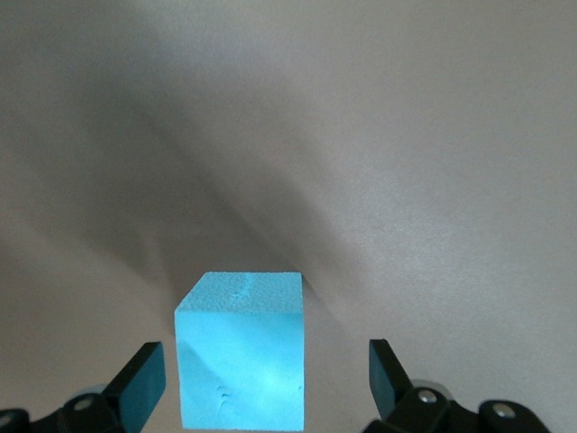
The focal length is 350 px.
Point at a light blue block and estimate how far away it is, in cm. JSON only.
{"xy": [239, 322], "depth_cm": 15.7}
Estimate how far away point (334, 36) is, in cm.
19.0
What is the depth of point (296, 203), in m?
0.205
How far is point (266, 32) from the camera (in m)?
0.191
